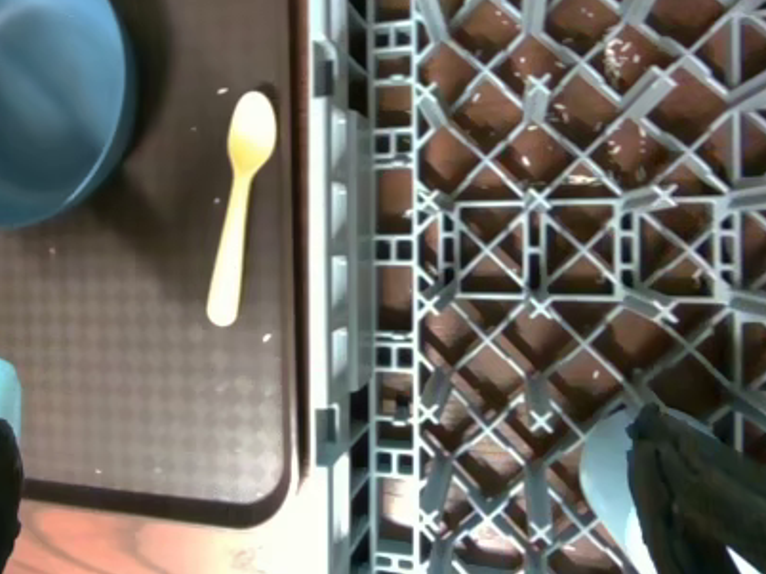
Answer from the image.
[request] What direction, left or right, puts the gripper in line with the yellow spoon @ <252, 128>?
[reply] left
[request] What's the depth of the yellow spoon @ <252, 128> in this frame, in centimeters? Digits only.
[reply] 42
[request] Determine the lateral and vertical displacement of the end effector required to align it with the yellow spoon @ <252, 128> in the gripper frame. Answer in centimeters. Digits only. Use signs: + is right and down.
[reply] -4, 3
